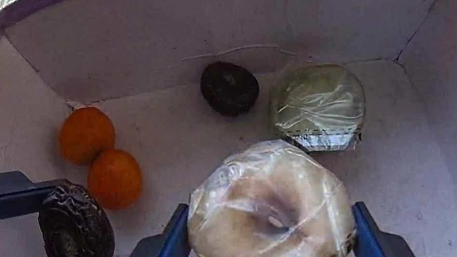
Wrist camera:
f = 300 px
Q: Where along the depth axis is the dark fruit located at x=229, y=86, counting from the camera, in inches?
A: 7.7
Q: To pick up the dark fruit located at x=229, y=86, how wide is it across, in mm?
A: 42
